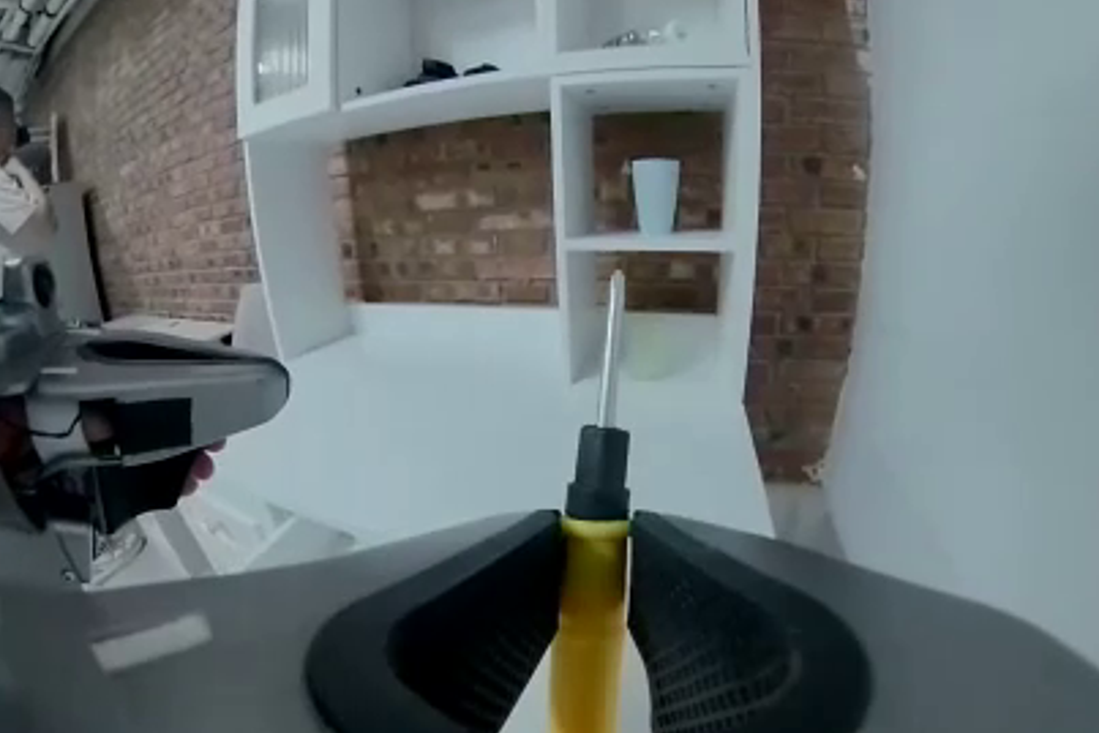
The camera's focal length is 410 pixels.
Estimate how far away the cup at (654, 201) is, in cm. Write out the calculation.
Physical size ~ 12.7 cm
Edges: (654, 159), (654, 235)
Size in the image = 235 - 159 = 76 px
Depth = focal length * physical size / size in the image = 410 * 12.7 / 76 = 68.5 cm
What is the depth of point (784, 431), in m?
1.046
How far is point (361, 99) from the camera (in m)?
0.615
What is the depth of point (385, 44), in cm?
70.7
